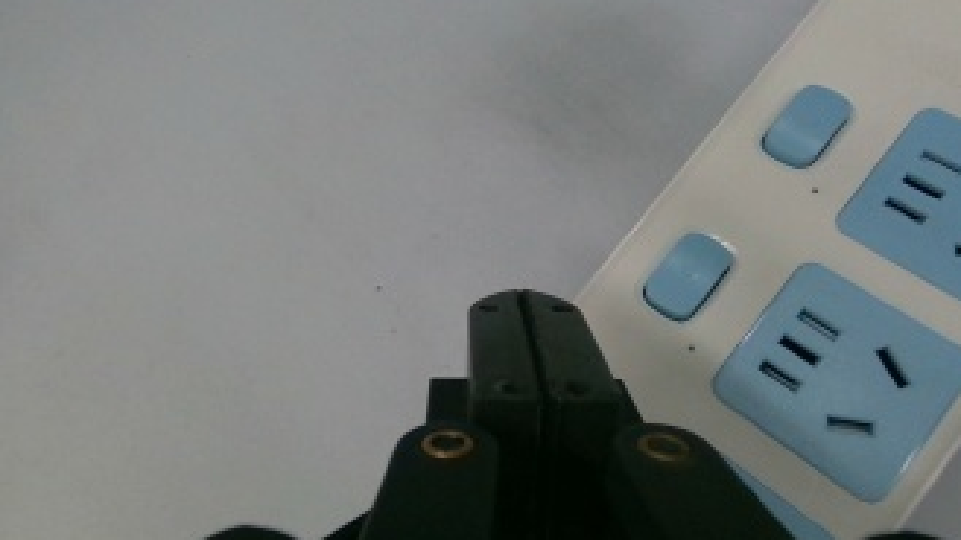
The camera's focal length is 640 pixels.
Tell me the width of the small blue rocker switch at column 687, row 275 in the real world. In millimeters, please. 12 mm.
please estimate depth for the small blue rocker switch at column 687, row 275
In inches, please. 5.1 in.
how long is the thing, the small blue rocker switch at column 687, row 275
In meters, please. 0.018 m.
